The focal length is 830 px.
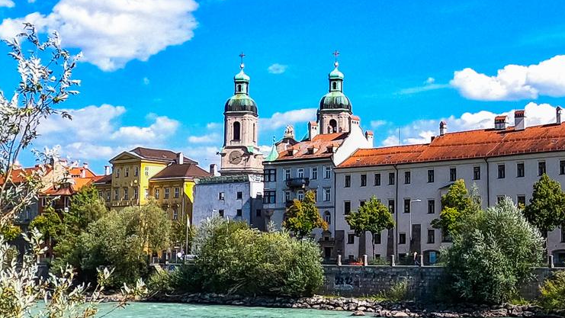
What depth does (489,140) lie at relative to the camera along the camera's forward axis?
206 feet

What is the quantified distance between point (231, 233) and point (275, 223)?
1559 cm

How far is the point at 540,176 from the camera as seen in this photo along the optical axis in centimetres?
5695

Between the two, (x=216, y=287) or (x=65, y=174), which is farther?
(x=216, y=287)

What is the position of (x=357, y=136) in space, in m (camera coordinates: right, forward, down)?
(6.94, 75.60, -2.03)

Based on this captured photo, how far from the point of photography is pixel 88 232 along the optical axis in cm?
7092

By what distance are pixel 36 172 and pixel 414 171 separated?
183 feet

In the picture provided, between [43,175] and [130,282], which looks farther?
[130,282]

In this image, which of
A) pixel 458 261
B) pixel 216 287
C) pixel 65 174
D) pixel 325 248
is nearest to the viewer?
pixel 65 174

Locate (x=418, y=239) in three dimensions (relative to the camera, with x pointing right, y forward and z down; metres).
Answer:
(10.43, 62.75, 6.18)

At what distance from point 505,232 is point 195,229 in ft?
103

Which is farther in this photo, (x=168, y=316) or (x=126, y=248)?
(x=126, y=248)

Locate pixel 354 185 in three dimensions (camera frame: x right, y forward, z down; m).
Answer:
(5.99, 68.73, 2.23)

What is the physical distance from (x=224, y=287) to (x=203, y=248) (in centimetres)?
381

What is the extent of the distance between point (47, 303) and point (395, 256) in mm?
54743

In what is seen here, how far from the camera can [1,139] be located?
396 inches

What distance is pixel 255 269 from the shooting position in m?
56.1

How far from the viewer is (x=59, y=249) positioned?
71708 mm

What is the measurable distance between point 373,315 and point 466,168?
18.0 m

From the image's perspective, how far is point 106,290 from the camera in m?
66.1

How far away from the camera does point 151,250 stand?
220ft

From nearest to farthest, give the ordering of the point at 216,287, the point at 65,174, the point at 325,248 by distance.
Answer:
the point at 65,174, the point at 216,287, the point at 325,248

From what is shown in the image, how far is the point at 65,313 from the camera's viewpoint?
10.6 m
